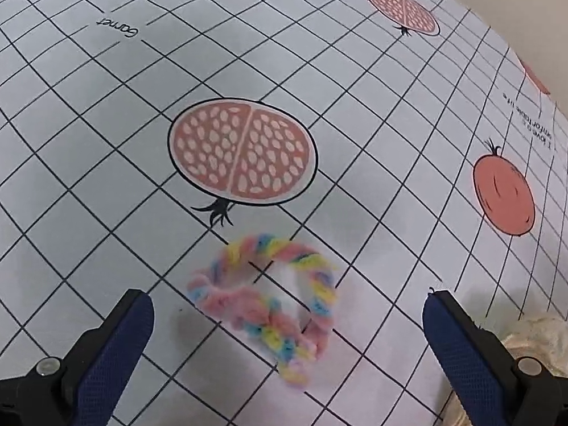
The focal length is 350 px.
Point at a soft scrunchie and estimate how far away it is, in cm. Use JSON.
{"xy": [254, 313], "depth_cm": 13.7}
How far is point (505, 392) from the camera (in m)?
0.058
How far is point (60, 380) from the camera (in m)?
0.060
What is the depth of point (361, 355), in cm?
14.2
